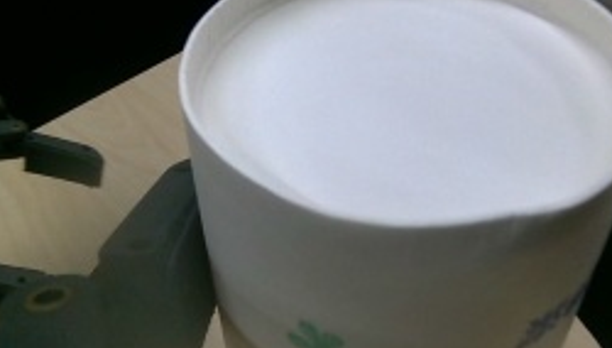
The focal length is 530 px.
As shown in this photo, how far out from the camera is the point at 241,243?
2.52 inches

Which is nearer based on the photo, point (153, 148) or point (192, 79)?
point (192, 79)

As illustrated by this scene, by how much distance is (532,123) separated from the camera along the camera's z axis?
65 mm

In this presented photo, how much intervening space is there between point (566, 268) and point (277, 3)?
0.189 ft

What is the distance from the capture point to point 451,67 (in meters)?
0.073

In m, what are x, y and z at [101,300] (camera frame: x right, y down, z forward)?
(-0.025, 0.016, 0.068)

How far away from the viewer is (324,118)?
0.223 ft

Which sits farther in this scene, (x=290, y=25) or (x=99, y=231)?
(x=99, y=231)

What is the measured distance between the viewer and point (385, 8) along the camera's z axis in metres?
0.084

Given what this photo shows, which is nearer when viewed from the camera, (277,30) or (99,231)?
(277,30)

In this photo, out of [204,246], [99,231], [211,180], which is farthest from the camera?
[99,231]

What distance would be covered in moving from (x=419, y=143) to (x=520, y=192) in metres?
0.013

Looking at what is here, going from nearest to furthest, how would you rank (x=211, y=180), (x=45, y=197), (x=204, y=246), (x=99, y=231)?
(x=211, y=180)
(x=204, y=246)
(x=99, y=231)
(x=45, y=197)

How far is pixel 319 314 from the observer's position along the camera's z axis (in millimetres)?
63

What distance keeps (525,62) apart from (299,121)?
0.109 feet

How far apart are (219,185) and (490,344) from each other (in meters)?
0.037

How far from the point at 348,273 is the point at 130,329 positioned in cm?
3.4

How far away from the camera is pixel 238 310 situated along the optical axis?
7.4 centimetres

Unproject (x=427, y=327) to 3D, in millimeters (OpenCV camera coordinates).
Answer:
(14, 17, 60)

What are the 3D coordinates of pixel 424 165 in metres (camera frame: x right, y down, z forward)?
(0.014, -0.001, 0.062)

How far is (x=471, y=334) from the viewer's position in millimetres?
61

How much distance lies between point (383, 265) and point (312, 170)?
0.014 metres

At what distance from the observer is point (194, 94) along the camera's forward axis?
6.9cm
